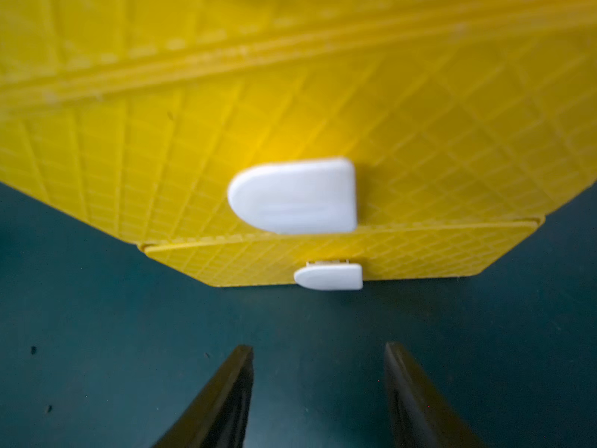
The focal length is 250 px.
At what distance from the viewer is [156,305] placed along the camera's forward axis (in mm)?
197

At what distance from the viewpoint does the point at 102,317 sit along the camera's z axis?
0.659ft

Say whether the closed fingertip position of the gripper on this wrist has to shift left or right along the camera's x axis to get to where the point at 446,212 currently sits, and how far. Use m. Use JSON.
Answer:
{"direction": "right", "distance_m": 0.046}

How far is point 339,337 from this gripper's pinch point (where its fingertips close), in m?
0.073

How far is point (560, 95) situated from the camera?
5.1cm

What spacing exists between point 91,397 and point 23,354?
75 mm

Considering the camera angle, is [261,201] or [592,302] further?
[592,302]

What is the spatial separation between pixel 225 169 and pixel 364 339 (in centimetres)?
13.6

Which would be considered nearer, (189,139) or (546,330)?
(189,139)

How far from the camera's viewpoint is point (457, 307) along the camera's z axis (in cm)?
15.7

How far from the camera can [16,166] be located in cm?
7.3

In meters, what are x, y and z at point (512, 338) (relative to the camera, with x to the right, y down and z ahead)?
(0.127, 0.063, 0.144)

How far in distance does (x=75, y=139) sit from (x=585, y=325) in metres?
0.247

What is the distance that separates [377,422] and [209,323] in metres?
0.122

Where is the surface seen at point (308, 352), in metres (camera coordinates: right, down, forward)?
(0.007, 0.077, 0.162)

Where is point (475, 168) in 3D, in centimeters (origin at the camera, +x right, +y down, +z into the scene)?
(5.1, -1.5, 6.9)

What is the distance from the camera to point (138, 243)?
0.120 metres

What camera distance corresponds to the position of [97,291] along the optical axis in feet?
0.696

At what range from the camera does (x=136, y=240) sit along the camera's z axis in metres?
0.115

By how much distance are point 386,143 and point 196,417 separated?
78 mm

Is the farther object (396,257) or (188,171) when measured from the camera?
(396,257)

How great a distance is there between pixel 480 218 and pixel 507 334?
0.099 meters

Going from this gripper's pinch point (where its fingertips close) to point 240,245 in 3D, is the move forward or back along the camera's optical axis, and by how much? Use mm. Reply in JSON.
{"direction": "forward", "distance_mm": 25}

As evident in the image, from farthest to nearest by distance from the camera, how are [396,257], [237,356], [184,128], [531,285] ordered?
[531,285] > [396,257] > [237,356] > [184,128]

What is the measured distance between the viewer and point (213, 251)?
12.7 cm

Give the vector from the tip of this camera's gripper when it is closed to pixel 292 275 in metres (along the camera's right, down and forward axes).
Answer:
(-0.012, -0.019, 0.065)

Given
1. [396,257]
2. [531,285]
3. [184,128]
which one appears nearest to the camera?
[184,128]
